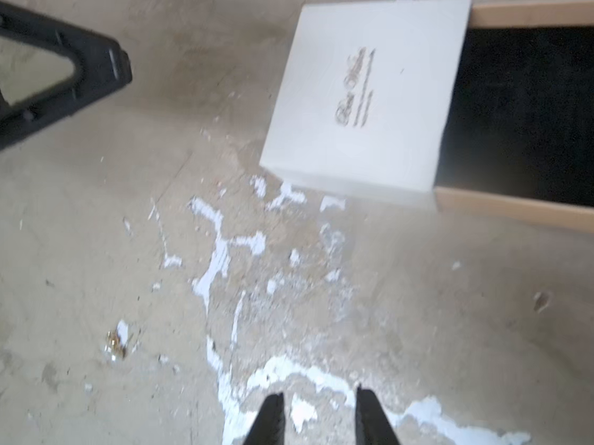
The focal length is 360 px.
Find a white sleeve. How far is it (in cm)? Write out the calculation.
Position in the image: (365, 96)
Endpoints: (344, 185), (382, 0)
Span in the image = √((382 − 344)² + (185 − 0)²) = 189 px
Physical span ≈ 9.3 cm
Depth = focal length × physical span / span in the image = 360 × 9.3 / 189 = 17.7 cm
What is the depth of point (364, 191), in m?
0.186
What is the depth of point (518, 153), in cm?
15.8
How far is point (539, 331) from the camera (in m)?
0.159
